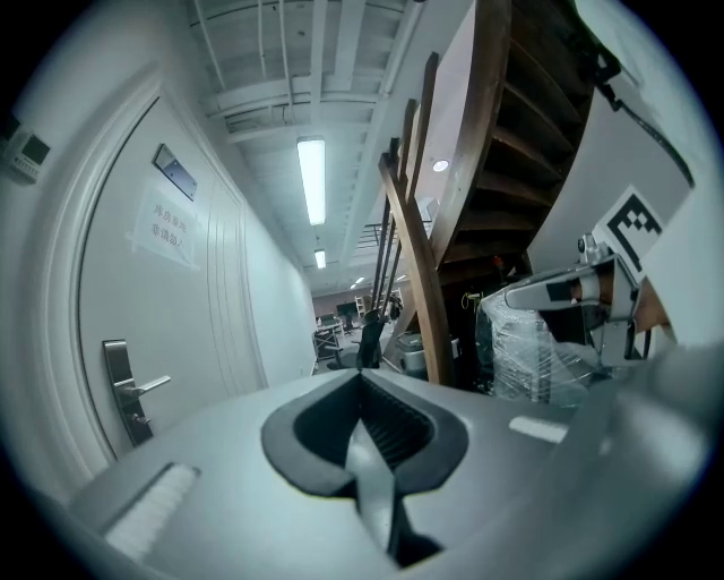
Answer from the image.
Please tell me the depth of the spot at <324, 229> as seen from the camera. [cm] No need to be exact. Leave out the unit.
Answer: 282
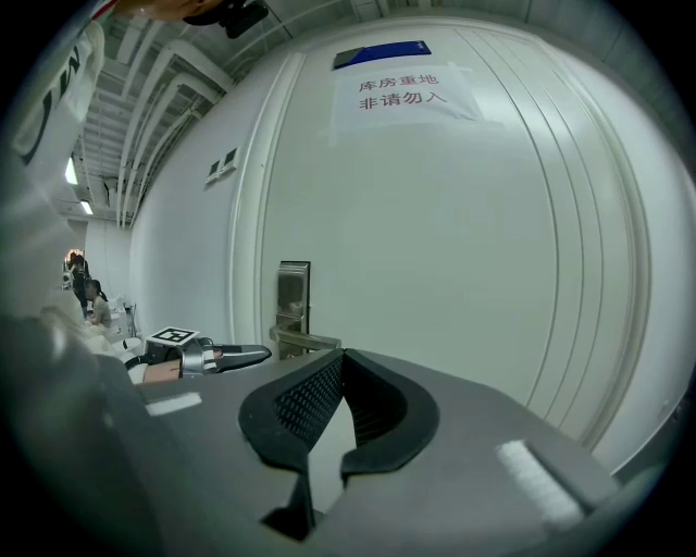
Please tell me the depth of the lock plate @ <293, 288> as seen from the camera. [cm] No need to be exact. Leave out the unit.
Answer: 30
